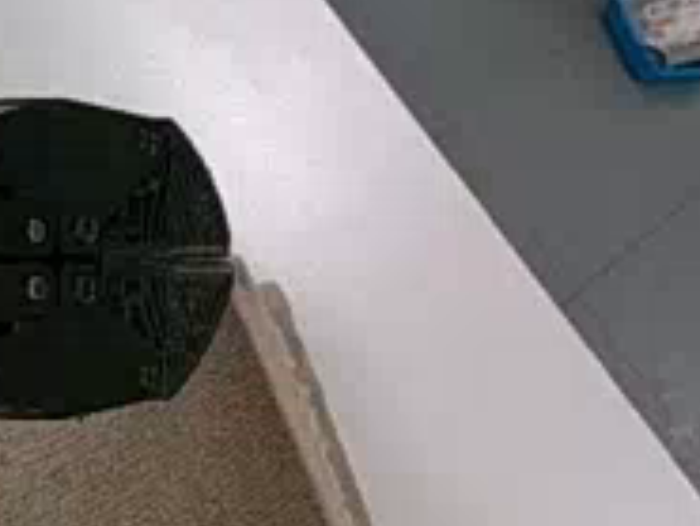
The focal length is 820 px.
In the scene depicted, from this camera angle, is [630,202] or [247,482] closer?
[247,482]

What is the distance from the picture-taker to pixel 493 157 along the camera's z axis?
4.741ft

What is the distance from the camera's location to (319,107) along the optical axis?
296 millimetres

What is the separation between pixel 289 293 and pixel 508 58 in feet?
4.635

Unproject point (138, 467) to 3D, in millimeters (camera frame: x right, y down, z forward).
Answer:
(-53, 53, 224)

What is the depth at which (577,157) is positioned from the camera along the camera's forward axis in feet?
5.022

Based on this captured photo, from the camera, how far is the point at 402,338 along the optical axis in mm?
268

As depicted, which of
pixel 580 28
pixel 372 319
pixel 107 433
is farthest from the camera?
pixel 580 28

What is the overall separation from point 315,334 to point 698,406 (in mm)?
1305

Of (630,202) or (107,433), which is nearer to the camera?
(107,433)

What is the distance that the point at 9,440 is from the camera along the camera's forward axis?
0.713 feet

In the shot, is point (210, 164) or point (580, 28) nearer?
point (210, 164)

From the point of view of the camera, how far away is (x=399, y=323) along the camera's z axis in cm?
27.0

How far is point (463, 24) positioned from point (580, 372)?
1.378 meters

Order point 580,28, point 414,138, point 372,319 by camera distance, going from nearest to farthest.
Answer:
point 372,319, point 414,138, point 580,28

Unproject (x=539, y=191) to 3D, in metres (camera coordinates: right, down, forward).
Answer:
(0.343, -0.131, 1.453)

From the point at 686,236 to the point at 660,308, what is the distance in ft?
0.677

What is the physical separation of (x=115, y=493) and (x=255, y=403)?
0.138 ft

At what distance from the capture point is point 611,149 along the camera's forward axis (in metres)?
1.582

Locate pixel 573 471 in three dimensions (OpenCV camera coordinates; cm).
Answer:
(7.6, 7.1, 27.0)

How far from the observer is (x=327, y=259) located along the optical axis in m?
0.271

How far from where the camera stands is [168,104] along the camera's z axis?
10.75 inches

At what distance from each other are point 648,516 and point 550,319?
0.255 ft
